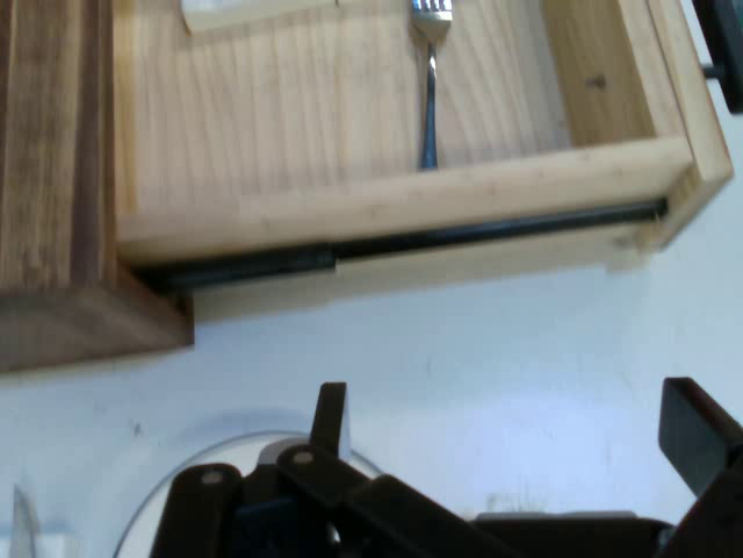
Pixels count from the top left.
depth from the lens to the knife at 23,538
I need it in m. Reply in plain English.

0.416 m, roughly.

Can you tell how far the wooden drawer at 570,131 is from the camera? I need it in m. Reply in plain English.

That's 0.459 m.

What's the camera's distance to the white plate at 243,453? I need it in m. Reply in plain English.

Approximately 0.397 m.

